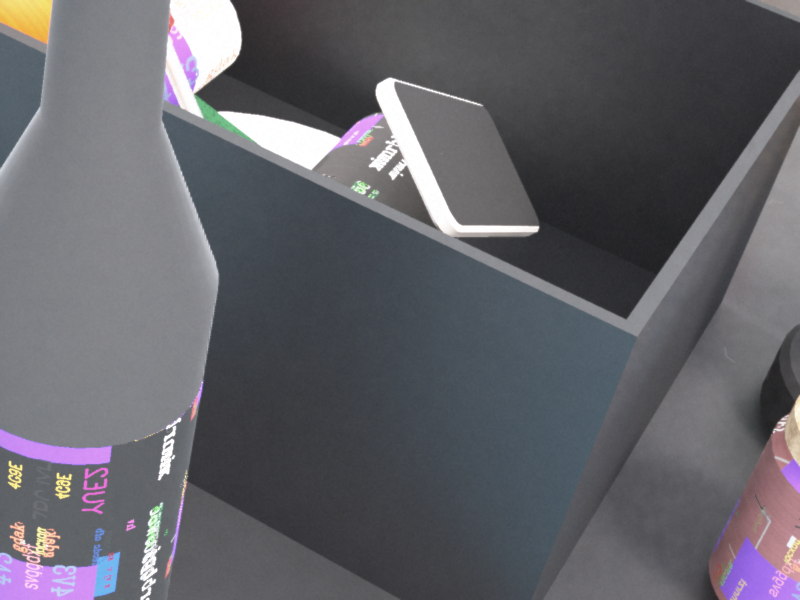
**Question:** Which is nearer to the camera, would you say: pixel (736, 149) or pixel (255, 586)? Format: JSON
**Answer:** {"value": "pixel (255, 586)"}

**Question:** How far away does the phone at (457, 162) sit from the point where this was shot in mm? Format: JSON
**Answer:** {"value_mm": 626}

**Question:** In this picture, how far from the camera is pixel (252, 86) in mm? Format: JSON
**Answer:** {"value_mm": 871}

